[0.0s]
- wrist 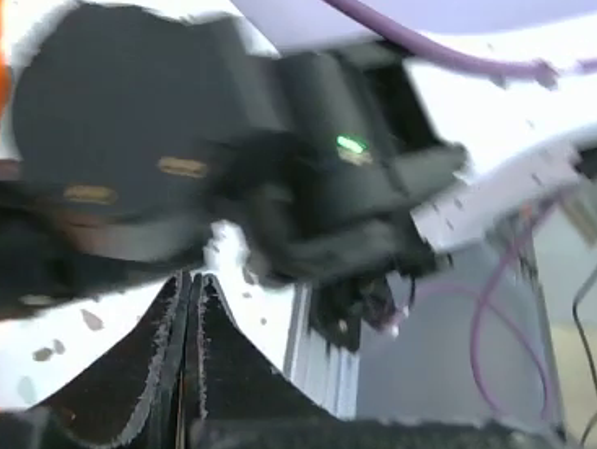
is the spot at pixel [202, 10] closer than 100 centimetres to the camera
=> Yes
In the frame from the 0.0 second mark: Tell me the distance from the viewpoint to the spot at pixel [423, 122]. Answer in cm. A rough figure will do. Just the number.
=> 24
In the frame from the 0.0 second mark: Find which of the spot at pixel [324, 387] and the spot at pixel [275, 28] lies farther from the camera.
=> spot at pixel [275, 28]
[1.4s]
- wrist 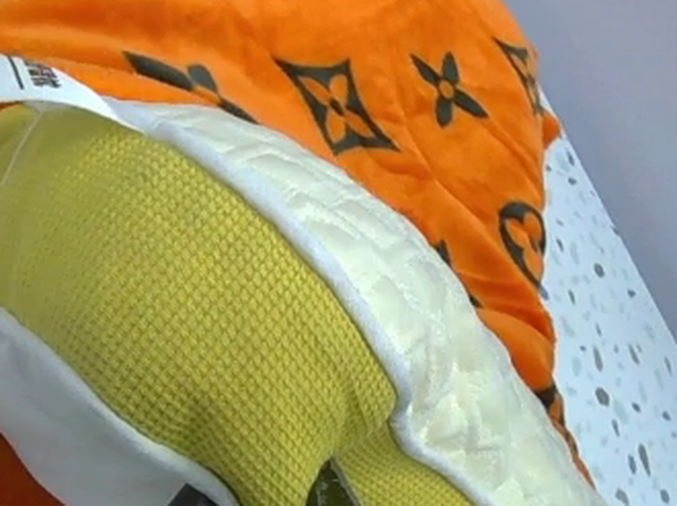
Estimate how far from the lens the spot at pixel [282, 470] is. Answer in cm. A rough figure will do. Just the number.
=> 11
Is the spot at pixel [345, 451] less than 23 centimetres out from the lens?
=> Yes
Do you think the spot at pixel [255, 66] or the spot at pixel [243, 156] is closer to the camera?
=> spot at pixel [243, 156]
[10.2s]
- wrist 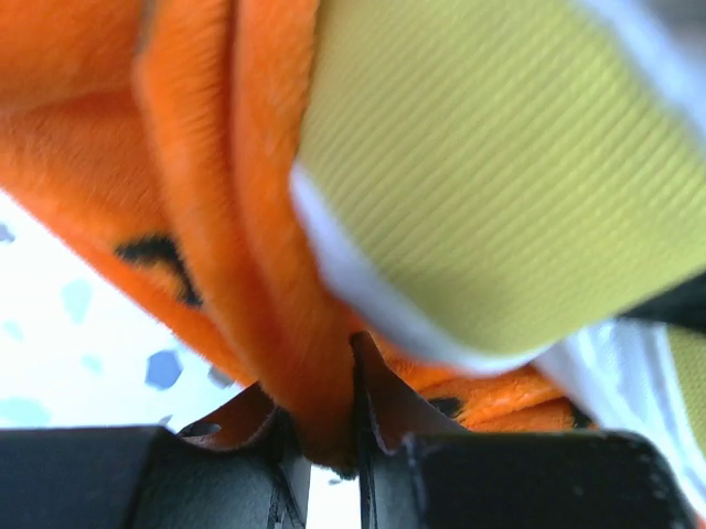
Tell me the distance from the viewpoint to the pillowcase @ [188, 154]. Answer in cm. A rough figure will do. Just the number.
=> 8
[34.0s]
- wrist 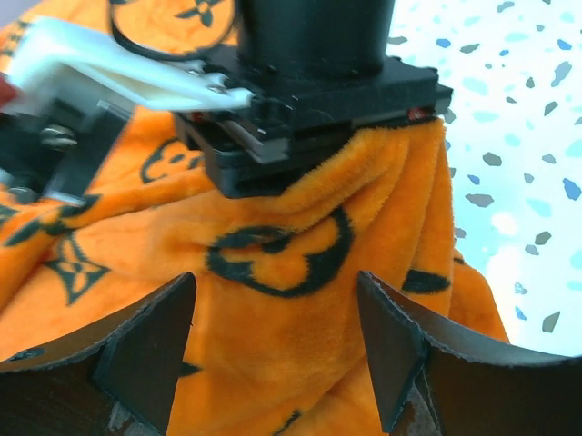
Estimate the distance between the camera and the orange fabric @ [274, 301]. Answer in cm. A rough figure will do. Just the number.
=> 14
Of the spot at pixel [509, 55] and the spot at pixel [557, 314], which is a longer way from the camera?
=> spot at pixel [509, 55]
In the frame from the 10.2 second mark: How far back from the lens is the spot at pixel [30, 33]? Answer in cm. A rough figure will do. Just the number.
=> 10
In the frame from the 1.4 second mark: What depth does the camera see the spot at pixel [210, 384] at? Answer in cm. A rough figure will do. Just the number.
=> 11
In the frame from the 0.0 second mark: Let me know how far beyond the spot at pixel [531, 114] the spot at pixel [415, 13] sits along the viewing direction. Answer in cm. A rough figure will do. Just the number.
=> 55
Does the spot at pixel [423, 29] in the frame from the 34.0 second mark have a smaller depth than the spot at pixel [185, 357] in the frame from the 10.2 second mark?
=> No
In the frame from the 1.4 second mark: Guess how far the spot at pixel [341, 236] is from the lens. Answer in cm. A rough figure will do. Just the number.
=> 13
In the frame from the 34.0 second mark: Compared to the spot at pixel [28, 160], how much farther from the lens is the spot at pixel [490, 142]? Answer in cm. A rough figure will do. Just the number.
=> 21
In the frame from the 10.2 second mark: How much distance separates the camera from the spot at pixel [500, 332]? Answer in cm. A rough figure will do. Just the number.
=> 6
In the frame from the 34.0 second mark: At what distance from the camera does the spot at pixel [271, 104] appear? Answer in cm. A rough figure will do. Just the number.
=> 10
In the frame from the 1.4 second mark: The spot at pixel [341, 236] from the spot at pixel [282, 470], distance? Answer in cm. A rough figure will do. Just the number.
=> 4
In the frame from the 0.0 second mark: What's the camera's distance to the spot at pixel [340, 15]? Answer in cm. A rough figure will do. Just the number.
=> 81
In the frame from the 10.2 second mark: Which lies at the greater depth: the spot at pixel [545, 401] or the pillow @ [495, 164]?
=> spot at pixel [545, 401]
